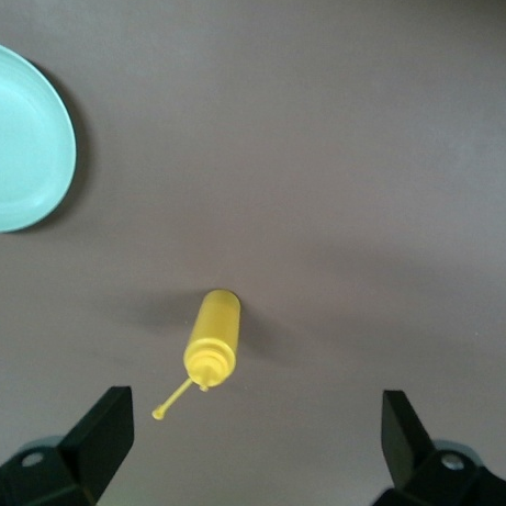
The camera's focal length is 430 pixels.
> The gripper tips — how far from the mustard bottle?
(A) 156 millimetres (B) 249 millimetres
(B) 249 millimetres
